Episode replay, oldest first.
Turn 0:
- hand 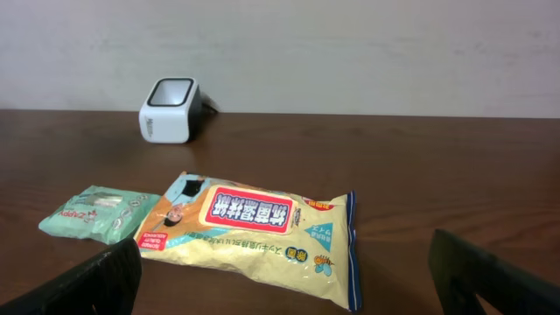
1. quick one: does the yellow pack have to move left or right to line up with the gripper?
Right.
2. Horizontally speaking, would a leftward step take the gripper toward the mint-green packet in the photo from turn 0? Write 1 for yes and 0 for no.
1
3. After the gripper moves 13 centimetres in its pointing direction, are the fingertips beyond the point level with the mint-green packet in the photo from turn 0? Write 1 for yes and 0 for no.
0
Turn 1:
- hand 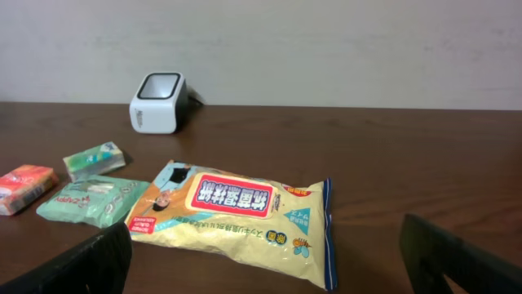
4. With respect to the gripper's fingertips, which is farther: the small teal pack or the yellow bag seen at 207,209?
The small teal pack.
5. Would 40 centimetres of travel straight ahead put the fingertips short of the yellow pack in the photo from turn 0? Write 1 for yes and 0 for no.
0
